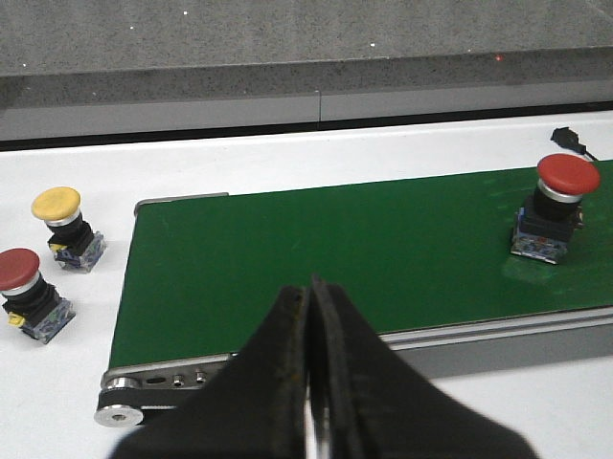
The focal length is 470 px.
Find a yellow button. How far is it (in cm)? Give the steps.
Location: (58, 203)
Edges: (33, 203), (79, 203)
Size in pixels = 79 - 33 = 46 px
Actual size ~ 3.7 cm
Depth = focal length * actual size / size in pixels = 470 * 3.7 / 46 = 37.8 cm
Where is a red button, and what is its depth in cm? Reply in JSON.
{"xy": [569, 174], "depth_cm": 32.1}
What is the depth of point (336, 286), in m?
0.112
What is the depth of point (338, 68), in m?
0.537
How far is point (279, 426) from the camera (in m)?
0.061
